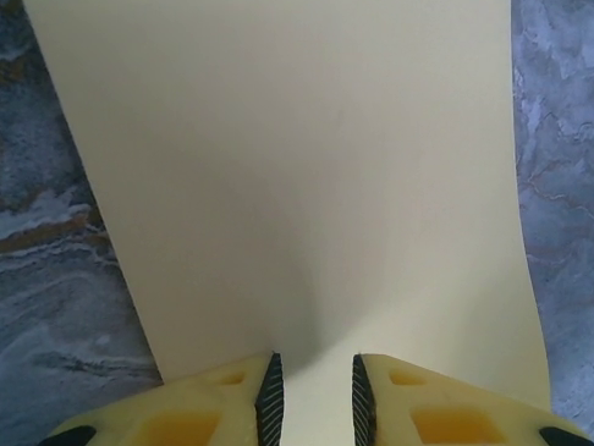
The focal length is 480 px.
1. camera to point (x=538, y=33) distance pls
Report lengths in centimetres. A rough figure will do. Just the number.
11
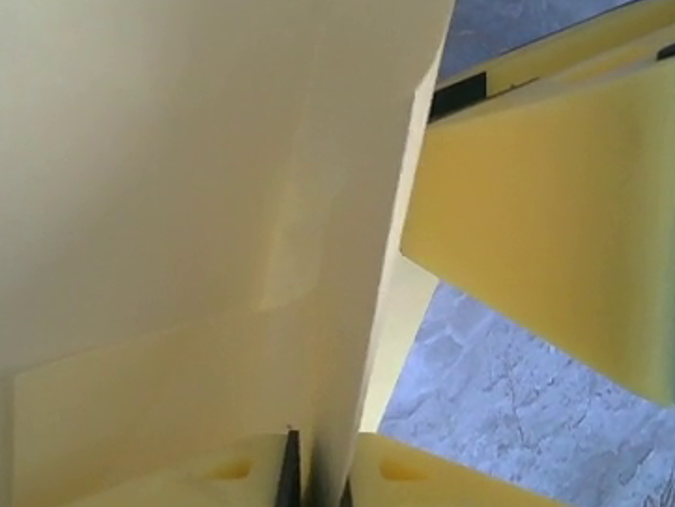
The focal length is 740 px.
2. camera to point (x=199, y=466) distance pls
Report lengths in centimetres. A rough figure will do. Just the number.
8
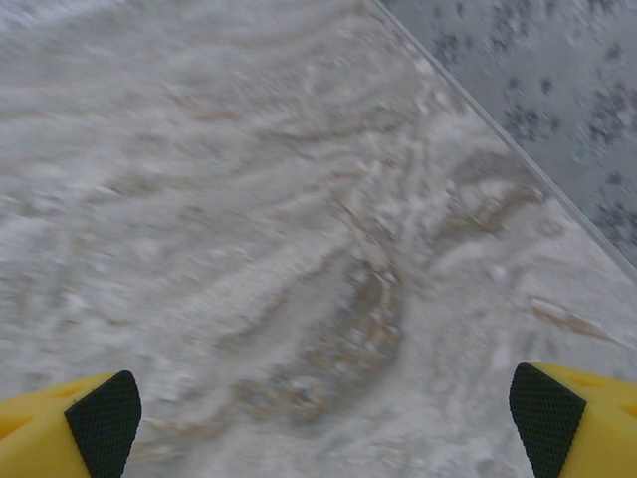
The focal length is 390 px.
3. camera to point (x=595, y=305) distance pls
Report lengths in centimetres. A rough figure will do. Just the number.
23
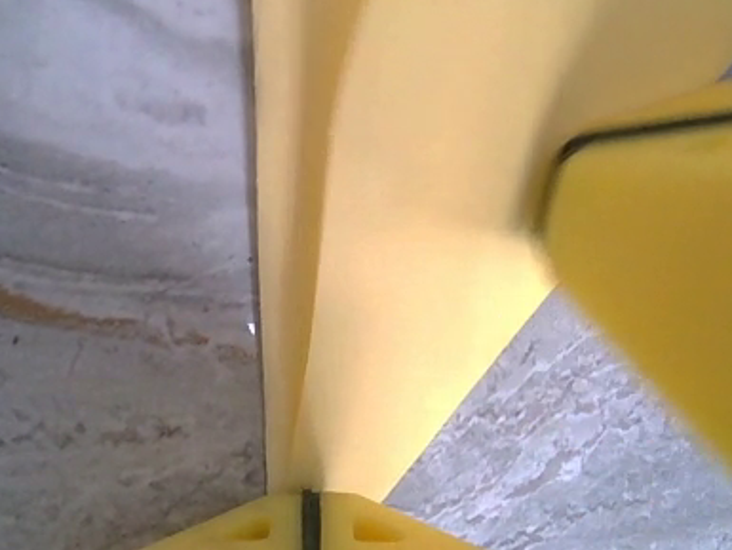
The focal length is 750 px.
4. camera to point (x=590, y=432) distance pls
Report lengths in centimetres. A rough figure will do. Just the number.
12
